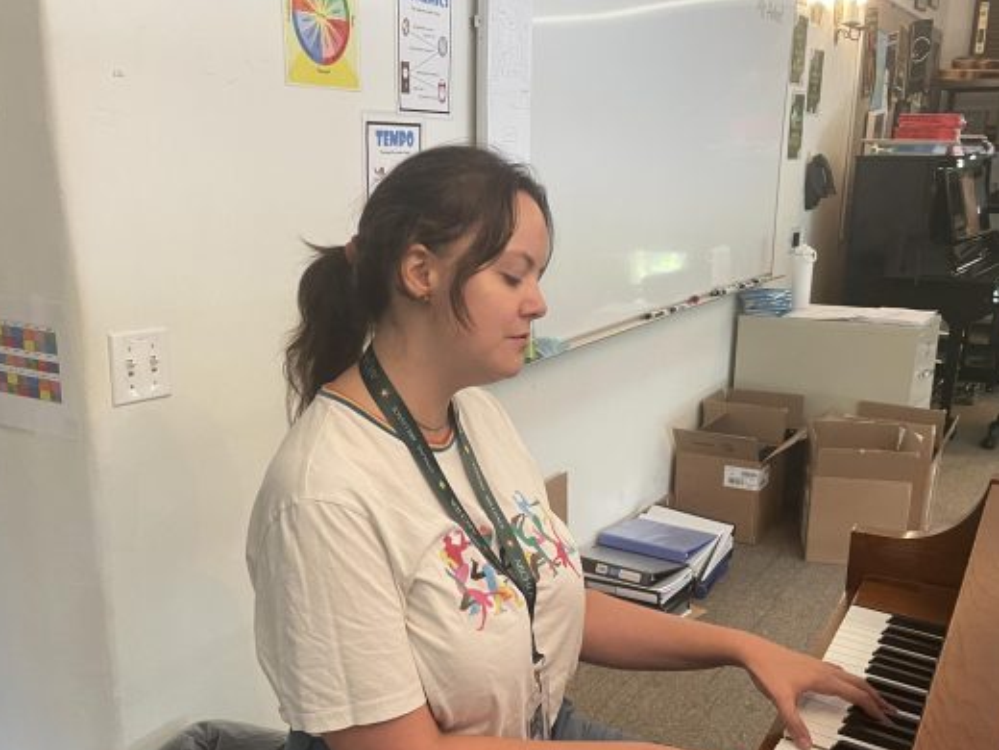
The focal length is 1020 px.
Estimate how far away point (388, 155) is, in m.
1.890
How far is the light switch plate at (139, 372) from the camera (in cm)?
147.4
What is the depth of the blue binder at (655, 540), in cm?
305.9
